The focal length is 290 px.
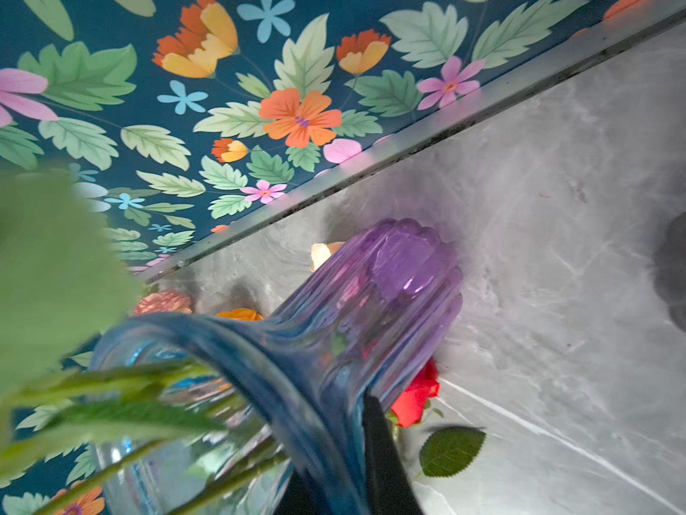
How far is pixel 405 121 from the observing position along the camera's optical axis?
0.290 m

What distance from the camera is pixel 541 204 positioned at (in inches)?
8.89

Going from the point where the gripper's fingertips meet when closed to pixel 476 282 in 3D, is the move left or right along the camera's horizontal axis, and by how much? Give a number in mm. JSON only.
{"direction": "right", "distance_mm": 115}

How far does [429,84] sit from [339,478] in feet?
0.905

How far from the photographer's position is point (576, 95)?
218 millimetres

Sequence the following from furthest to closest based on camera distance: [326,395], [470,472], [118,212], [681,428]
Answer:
1. [118,212]
2. [470,472]
3. [681,428]
4. [326,395]

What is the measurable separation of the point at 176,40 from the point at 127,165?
0.501ft

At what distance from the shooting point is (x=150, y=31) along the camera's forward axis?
169mm

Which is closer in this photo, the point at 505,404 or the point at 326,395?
the point at 326,395

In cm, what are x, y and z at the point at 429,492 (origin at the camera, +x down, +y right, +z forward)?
(19.4, 7.7, 25.9)

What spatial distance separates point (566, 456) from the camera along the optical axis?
8.31 inches

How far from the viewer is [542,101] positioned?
0.230 meters

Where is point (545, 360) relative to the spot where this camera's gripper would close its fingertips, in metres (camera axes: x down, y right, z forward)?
(0.026, 0.154, 0.124)

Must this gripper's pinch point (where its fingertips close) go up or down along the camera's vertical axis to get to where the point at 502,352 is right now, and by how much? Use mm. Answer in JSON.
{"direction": "down", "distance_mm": 24}

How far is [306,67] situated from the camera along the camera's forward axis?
212 millimetres

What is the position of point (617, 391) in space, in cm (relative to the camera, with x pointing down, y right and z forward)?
(8.6, 18.8, 19.8)

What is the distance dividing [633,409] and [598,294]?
7.3cm

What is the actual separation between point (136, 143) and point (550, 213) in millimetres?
350

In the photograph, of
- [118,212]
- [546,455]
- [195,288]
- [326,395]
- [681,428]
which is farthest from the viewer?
[195,288]

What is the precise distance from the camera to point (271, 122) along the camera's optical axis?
0.260 metres

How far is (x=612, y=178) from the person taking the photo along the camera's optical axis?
0.204m

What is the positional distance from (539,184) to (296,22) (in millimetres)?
211

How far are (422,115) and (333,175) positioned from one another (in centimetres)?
11.4

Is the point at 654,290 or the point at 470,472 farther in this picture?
the point at 470,472

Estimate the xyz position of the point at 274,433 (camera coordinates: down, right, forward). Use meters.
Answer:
(0.040, -0.016, 0.071)

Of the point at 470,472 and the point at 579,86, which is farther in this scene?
the point at 470,472

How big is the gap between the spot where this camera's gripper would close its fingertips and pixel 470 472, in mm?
218
